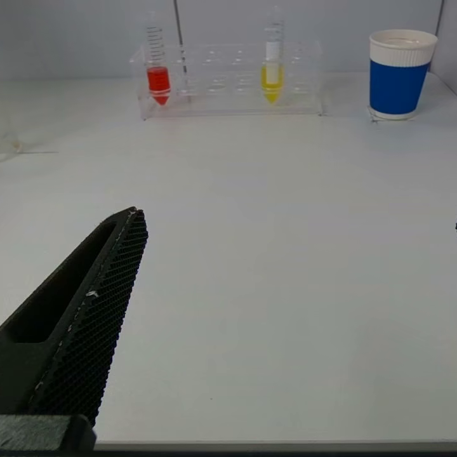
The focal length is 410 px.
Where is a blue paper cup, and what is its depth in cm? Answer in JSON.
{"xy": [401, 48], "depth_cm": 45.4}
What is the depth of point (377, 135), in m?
0.483
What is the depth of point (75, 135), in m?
0.507
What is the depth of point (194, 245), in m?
0.335
